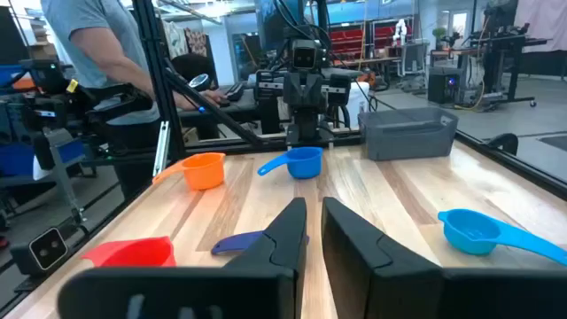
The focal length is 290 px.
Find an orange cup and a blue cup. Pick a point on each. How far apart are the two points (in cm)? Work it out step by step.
Orange cup: at (201, 167), depth ≈ 56.7 cm
Blue cup: at (302, 159), depth ≈ 60.8 cm
Gap across the image ≈ 20.2 cm
Depth gap = 60.8 - 56.7 = 4.1 cm
Distance = √(gap across the image² + depth gap²) = √(20.2² + 4.1²) = 20.6 cm
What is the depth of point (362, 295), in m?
0.066
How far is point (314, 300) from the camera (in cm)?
29.6
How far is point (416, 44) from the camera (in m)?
4.461
